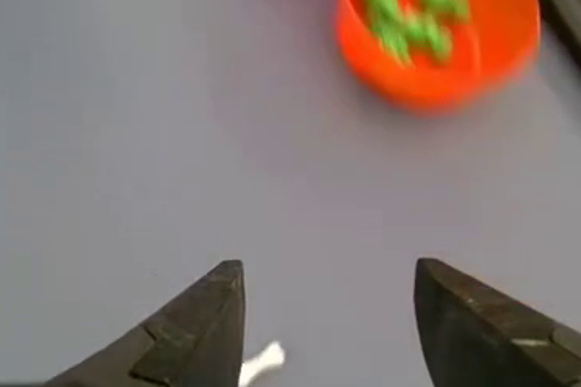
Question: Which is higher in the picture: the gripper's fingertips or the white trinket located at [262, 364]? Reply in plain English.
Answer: The gripper's fingertips are higher in the picture.

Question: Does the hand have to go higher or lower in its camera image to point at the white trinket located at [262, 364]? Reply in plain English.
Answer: Move down in the image.

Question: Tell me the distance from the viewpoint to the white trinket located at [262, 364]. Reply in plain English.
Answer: It's roughly 23.9 centimetres from the lens.

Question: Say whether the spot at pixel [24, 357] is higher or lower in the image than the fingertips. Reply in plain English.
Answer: In the image, the spot at pixel [24, 357] appears lower than the fingertips.

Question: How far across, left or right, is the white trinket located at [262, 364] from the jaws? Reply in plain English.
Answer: From here, 1.9 centimetres left.

